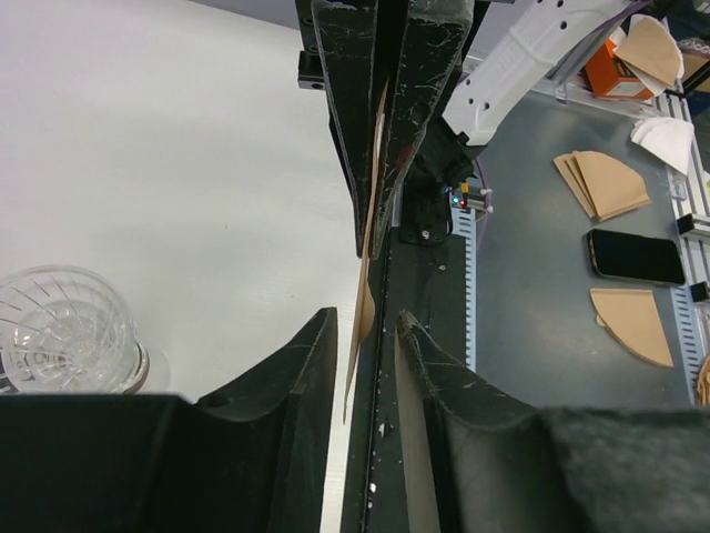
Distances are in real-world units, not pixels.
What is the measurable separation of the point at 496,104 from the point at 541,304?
30.3 centimetres

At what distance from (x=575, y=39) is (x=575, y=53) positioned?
41.4 cm

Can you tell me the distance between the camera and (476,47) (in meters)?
0.776

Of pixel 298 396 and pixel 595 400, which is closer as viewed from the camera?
pixel 298 396

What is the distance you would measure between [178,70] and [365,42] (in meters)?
0.601

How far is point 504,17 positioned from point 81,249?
2.414 feet

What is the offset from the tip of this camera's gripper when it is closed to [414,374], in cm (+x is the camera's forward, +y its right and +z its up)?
(-5.8, 1.0, -0.3)

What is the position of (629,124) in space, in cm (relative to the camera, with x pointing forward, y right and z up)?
(81.5, 51.1, 27.0)

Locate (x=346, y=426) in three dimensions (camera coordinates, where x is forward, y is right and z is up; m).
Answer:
(0.515, -0.017, -0.190)

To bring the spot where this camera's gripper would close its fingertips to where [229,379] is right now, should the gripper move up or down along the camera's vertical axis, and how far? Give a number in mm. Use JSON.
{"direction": "down", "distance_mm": 110}

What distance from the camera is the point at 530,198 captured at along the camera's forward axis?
0.696 m

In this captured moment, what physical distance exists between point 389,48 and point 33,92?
0.630 m

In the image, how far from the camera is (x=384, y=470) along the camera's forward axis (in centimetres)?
50.4

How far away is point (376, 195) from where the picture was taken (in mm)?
197

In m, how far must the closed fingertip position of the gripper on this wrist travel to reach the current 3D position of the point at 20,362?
0.291

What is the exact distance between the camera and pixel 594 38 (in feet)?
2.393

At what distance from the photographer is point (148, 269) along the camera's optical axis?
0.525m

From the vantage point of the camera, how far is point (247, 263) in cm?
55.6

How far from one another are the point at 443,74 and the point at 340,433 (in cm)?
44.5

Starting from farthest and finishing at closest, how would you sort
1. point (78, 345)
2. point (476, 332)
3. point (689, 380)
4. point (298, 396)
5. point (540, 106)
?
1. point (540, 106)
2. point (689, 380)
3. point (476, 332)
4. point (78, 345)
5. point (298, 396)

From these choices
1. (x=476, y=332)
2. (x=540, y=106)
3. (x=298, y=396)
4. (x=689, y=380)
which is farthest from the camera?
(x=540, y=106)

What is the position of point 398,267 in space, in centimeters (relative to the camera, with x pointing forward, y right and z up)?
(59.9, 5.3, 0.0)

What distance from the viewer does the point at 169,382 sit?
0.485 m

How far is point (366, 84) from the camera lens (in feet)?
0.534

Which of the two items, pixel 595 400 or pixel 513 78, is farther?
pixel 595 400

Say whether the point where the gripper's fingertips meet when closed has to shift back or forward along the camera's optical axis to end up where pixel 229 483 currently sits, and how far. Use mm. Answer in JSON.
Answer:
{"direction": "back", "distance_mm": 108}
